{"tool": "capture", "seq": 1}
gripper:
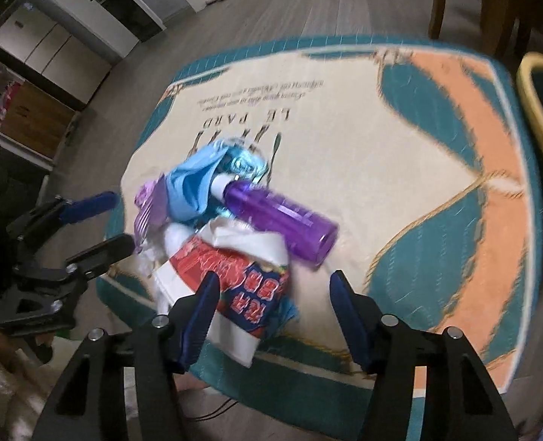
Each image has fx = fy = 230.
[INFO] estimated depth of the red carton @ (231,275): 13.5 centimetres.
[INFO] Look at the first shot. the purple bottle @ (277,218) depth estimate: 15.7 centimetres.
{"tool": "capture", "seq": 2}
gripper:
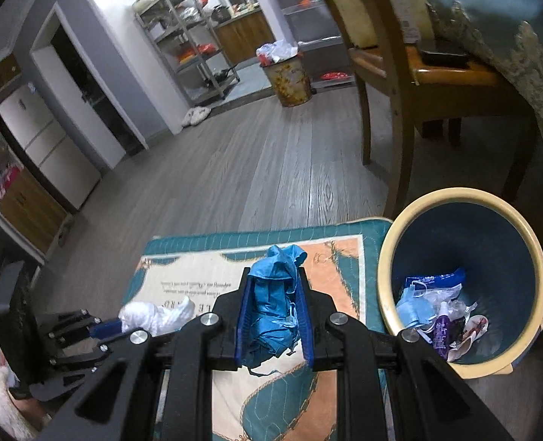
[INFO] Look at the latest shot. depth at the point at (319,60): 114.1 centimetres.
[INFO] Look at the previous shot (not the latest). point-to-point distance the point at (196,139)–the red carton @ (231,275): 18.7 centimetres.
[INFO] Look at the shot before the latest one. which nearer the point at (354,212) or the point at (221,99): The point at (354,212).
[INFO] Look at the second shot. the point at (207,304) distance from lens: 35.2 centimetres.
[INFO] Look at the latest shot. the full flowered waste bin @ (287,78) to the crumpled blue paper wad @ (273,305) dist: 127.5 centimetres.
